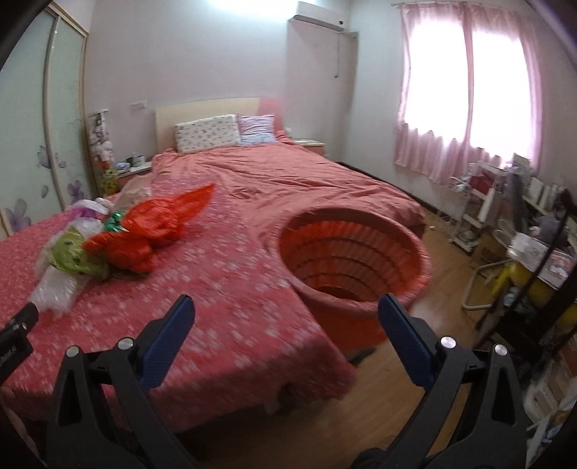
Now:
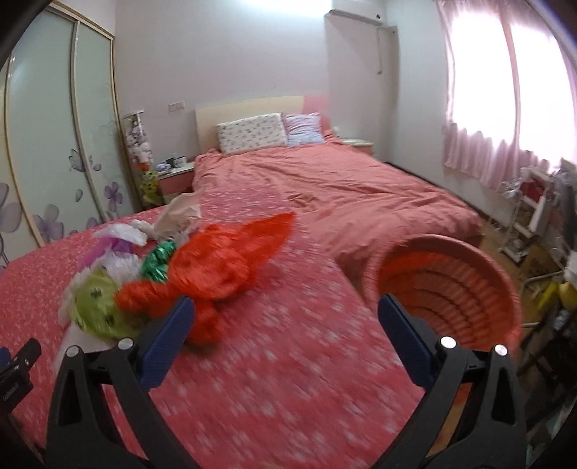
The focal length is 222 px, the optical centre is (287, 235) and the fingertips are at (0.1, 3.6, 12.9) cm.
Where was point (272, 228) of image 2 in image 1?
[198, 196]
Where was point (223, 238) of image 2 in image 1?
[162, 202]
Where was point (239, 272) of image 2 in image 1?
[169, 222]
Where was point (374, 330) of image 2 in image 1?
[267, 263]
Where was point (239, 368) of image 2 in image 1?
[163, 287]
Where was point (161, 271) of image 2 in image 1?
[117, 228]
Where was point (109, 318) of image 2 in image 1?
[76, 260]
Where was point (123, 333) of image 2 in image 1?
[87, 268]
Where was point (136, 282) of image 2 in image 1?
[99, 234]
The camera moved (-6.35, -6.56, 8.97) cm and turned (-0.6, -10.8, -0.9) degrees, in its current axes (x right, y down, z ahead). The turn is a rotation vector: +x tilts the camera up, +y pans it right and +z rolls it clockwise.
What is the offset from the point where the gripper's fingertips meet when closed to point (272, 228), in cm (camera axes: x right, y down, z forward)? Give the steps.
Match in image 1: (198, 196)
Lens distortion: too large to triangulate
Depth by eye ≈ 29.7 cm
Right of the camera = (x − centre x) × depth ÷ focal length = (272 − 287) × 29.7 ÷ 222 = -2.0 cm
Down from the camera = (y − centre y) × depth ÷ focal length = (228 − 235) × 29.7 ÷ 222 = -0.9 cm
Offset = (right, down, depth) − fingertips = (-2.0, -0.9, 29.7) − (0.1, 3.6, 12.9) = (-2.1, -4.5, 16.8) cm
Is that point where the fingertips would close? no
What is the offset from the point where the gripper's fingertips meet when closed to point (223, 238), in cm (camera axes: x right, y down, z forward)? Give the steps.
Match in image 1: (162, 202)
Lens distortion: too large to triangulate
Depth by eye ≈ 26.9 cm
Right of the camera ≈ -8.0 cm
Down from the camera ≈ 0.3 cm
Offset = (right, down, depth) − fingertips = (-8.0, 0.3, 26.9) − (0.1, 3.6, 12.9) = (-8.1, -3.3, 14.0) cm
Is that point where the fingertips would close? no
